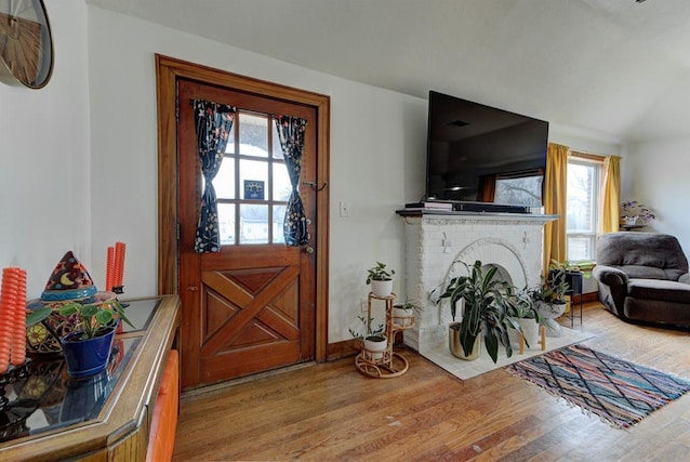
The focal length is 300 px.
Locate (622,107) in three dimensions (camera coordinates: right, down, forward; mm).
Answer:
(3448, -1535, 3694)

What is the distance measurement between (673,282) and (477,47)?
11.1 ft

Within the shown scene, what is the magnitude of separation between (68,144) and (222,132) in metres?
0.80

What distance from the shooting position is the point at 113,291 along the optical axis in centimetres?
127

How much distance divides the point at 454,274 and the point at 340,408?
1.55 meters

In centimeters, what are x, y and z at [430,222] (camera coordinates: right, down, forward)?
(75, -8, 259)

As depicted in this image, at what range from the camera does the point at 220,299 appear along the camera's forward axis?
2.06 m

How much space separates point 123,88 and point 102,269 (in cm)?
107

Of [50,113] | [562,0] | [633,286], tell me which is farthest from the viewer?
[633,286]

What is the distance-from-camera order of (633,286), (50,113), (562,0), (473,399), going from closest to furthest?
(50,113), (473,399), (562,0), (633,286)

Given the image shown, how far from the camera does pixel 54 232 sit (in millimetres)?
1250

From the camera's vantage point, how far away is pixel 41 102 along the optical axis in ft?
3.78

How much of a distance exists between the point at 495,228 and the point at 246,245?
239 centimetres

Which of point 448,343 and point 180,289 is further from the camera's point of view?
point 448,343

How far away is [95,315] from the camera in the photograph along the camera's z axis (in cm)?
77

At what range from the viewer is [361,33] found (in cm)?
212

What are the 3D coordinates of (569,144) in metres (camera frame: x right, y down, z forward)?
(3.03, -1.17, 4.01)

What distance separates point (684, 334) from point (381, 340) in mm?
3203

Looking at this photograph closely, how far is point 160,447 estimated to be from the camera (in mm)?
977

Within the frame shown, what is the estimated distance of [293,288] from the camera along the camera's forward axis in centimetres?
231

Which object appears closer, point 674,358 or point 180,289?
point 180,289

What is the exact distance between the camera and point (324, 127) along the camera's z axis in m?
2.34

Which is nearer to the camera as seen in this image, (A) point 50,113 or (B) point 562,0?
(A) point 50,113
